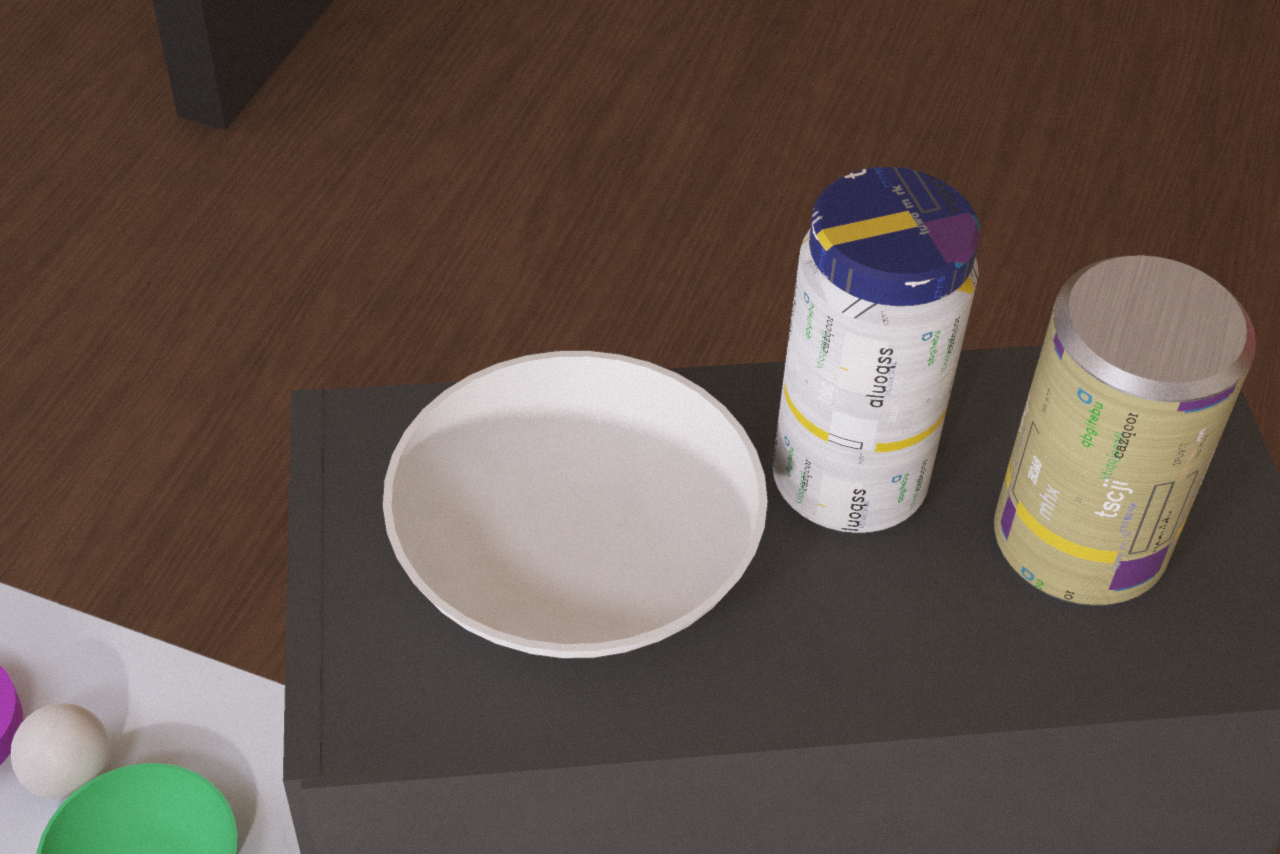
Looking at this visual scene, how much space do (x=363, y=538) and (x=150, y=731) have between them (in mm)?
712

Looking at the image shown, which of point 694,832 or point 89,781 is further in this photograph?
point 89,781

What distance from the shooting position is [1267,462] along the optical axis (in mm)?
716

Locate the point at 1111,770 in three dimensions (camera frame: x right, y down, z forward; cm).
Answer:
(17.3, 12.6, 66.3)

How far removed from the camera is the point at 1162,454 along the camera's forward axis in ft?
1.963

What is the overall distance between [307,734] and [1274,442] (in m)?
2.024

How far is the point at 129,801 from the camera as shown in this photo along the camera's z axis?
4.156 ft

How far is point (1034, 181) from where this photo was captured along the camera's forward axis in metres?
2.732

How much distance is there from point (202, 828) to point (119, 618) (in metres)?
0.970

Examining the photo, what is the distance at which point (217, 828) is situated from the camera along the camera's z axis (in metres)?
1.251

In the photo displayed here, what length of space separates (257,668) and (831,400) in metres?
1.615

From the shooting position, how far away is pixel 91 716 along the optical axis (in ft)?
4.158

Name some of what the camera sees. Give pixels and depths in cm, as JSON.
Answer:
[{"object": "bowl", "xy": [575, 503], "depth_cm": 68.9}, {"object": "ball", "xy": [59, 750], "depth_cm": 123.9}]

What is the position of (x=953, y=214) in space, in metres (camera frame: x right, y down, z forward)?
(0.104, -0.071, 0.603)

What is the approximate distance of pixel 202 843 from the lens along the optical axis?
4.118 ft

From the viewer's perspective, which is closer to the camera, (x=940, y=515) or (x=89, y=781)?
(x=940, y=515)

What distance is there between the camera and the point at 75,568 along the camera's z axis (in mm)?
2220

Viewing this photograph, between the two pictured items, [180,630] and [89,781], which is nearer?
[89,781]
